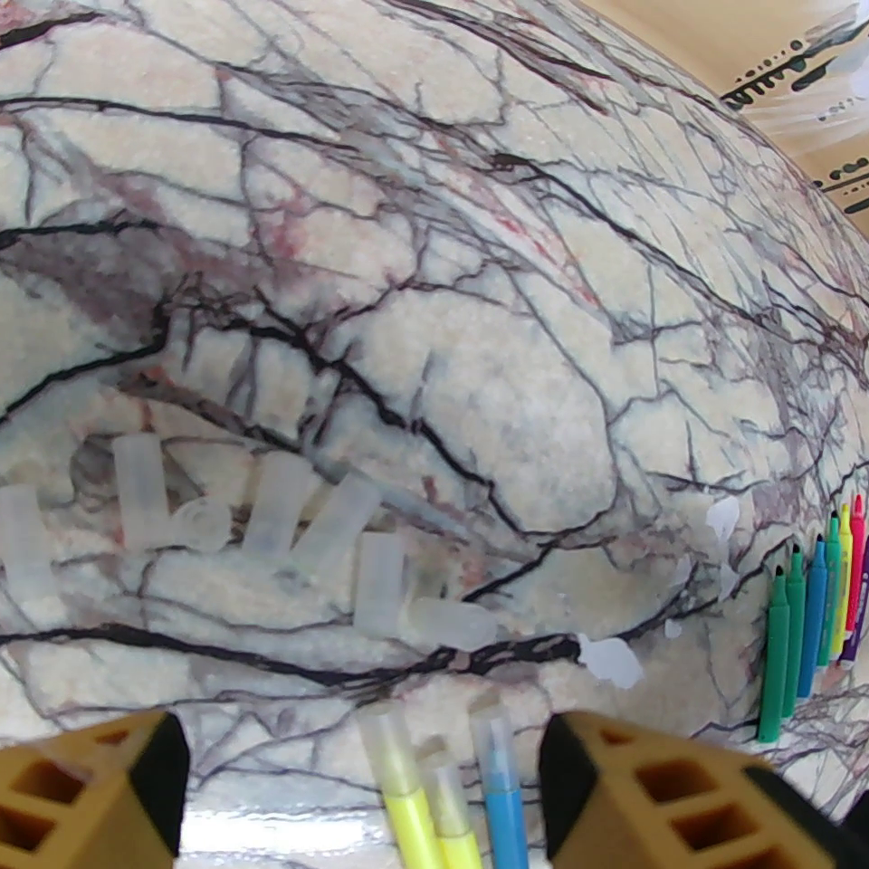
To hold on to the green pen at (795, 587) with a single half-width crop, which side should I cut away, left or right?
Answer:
Left
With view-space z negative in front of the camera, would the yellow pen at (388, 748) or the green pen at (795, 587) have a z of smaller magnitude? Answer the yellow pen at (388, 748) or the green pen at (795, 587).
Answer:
The yellow pen
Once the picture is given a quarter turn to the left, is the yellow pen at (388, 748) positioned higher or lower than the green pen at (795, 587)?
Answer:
Lower
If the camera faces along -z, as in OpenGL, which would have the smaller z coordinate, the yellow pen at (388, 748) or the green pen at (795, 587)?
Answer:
The green pen
